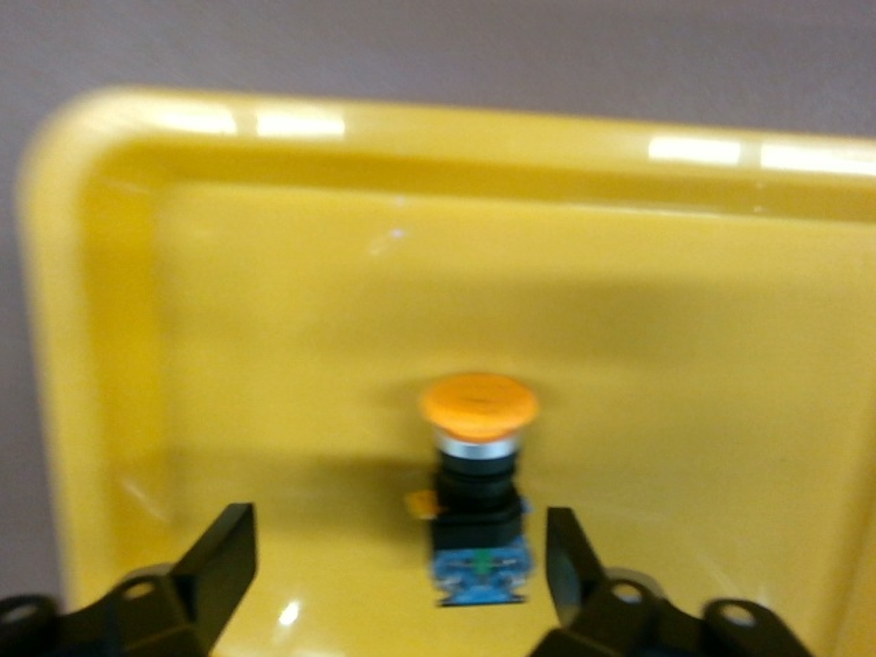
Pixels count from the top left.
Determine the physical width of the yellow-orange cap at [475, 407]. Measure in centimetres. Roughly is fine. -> It's about 4 centimetres across.
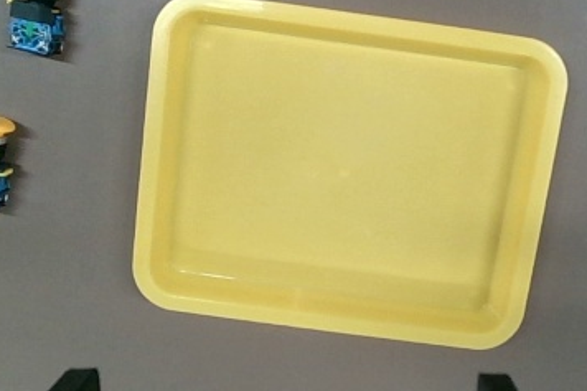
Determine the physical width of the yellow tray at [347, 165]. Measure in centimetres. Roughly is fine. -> It's about 33 centimetres across.
